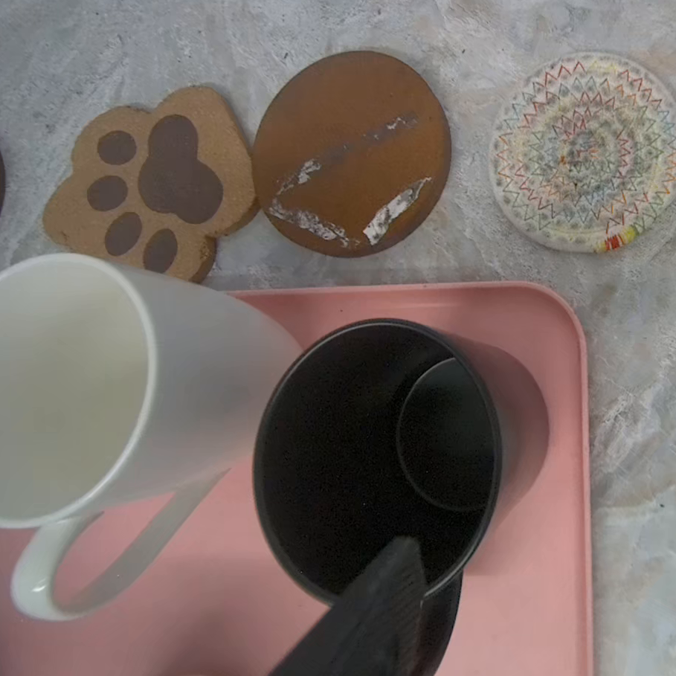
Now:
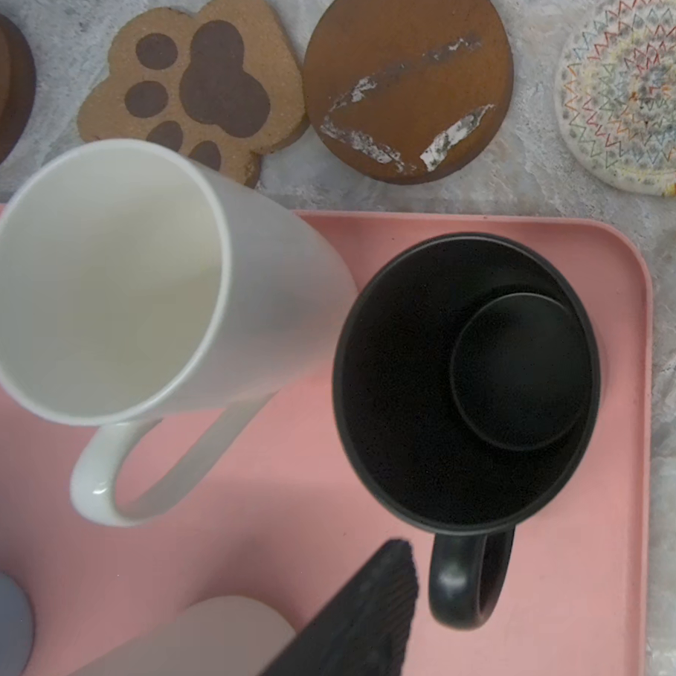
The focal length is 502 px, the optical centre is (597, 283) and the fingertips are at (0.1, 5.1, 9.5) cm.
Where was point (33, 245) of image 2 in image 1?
out of view
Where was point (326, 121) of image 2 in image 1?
[274, 203]
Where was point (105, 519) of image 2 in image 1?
[46, 615]
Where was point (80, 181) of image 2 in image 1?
[15, 299]
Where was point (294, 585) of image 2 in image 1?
[250, 661]
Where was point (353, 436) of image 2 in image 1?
[273, 520]
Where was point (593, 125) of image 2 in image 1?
[525, 190]
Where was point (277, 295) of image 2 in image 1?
[215, 380]
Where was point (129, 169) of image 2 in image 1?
[63, 282]
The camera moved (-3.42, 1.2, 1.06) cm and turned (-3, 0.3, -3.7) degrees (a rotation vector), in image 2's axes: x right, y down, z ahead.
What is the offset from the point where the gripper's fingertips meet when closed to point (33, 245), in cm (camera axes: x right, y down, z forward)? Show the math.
Match in image 1: out of view, so can't triangulate
Depth ≈ 16.5 cm
Right of the camera = (x - centre x) · depth / focal length = (33 - 597) · 16.5 / 502 = -18.5 cm
Down from the camera = (y - centre y) · depth / focal length = (245 - 283) · 16.5 / 502 = -1.2 cm
Offset = (right, down, depth) - fingertips = (-18.5, -1.2, 16.5) - (0.1, 5.1, 9.5) = (-18.6, -6.3, 7.0) cm
Between the fingers? no
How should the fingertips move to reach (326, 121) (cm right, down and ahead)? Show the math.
Match in image 1: (274, 203)
Lens distortion: small
With the camera's turn undone = (274, 203) rotated by (3, -0.3, 3.7) degrees = (273, 154)
Shift in x = 273 - 326 = -53 px
Pixels from centre = 273 - 597 = -324 px
Depth = (focal length · move right - pixels from centre · move ahead) / shift = (502 · (-3.42) - (-324) · 1.06) / (-53) = (-1716.84 - (-343.44)) / (-53) = -1373.4 / (-53) = 25.9 cm
Right of the camera ≈ -13.9 cm
Down from the camera ≈ -7.8 cm
Offset = (right, down, depth) - fingertips = (-13.9, -7.8, 25.9) - (0.1, 5.1, 9.5) = (-14.0, -12.9, 16.4) cm
Between the fingers? no
